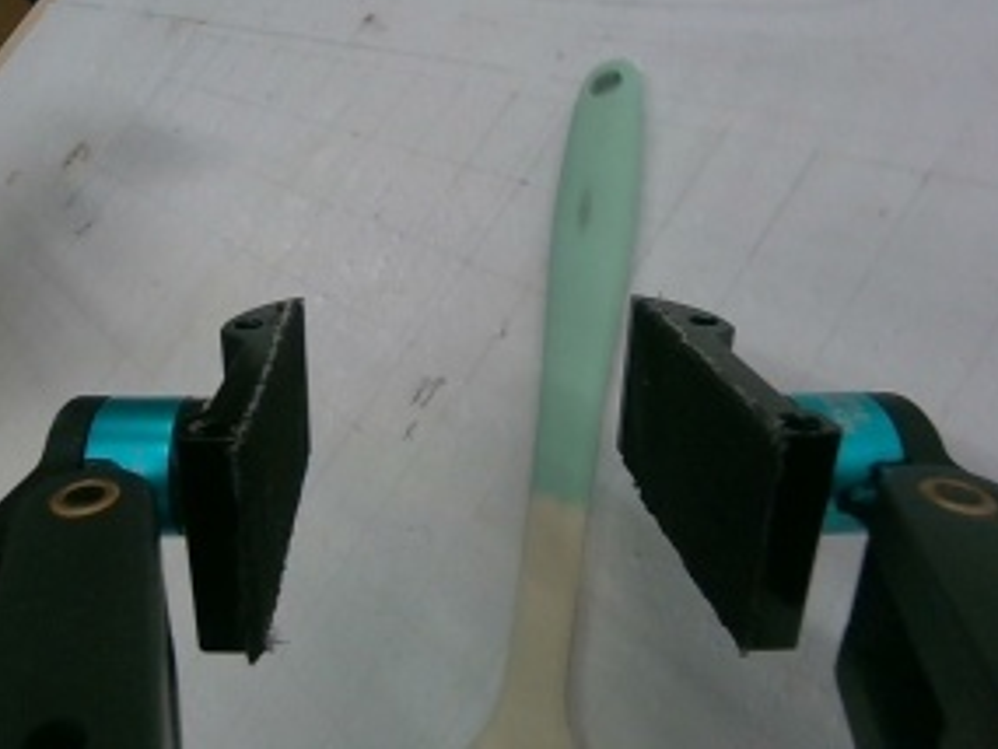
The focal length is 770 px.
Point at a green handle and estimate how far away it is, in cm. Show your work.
Location: (597, 201)
Edges: (550, 276), (630, 286)
Apparent span = √((630 - 550)² + (286 - 276)²) = 81 px
True span ≈ 1.7 cm
Depth = focal length · true span / apparent span = 770 · 1.7 / 81 = 16.2 cm
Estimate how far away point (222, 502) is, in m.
0.08
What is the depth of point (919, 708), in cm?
6.2
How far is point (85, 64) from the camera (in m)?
0.39
